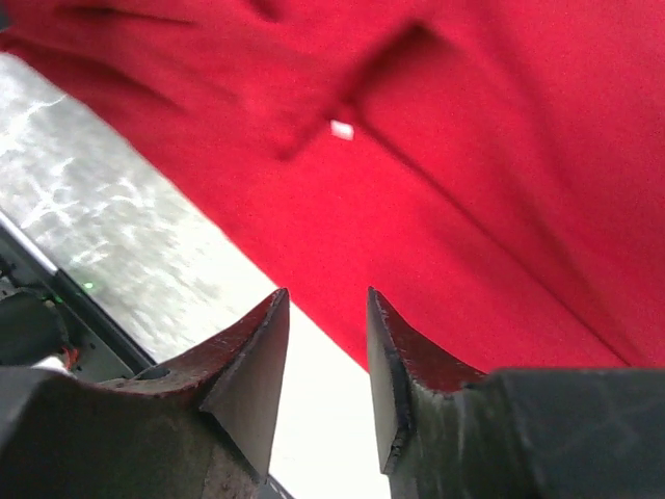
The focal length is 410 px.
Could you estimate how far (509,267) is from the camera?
210 millimetres

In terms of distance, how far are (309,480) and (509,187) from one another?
0.28 m

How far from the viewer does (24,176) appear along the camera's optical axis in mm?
332

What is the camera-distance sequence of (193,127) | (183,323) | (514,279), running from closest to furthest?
(514,279), (193,127), (183,323)

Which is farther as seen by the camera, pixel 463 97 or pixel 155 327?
pixel 155 327

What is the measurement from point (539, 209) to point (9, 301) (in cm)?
40.6

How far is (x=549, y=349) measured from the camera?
21.7 cm

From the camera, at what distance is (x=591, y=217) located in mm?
186

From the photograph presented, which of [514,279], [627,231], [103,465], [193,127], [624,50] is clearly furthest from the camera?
[193,127]

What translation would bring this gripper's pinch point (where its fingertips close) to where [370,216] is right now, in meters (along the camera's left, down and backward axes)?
(-0.022, -0.036, -0.079)

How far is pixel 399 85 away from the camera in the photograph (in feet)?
0.64

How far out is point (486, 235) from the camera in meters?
0.21

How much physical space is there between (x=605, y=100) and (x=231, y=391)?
0.604 feet

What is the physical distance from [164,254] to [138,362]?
0.12 m

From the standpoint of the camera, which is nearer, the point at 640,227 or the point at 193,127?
the point at 640,227

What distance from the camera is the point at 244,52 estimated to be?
0.20 m

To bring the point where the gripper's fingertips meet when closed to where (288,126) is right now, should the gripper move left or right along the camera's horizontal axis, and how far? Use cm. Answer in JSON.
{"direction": "left", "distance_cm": 2.2}

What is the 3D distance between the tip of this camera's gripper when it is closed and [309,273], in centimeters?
10.9

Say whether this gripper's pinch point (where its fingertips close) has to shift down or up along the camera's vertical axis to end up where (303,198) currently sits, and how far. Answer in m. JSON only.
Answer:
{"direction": "up", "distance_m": 0.047}

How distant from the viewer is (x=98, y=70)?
0.820 ft

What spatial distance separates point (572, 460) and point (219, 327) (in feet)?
0.99

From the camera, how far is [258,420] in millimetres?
100

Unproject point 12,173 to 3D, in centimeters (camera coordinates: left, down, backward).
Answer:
(27.2, -6.2, -33.5)

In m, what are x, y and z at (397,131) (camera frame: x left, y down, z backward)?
(-0.029, -0.058, -0.206)

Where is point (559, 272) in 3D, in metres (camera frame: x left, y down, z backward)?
(-0.109, 0.013, -0.201)

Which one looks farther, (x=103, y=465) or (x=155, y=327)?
(x=155, y=327)

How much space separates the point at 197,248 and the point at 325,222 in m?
0.11
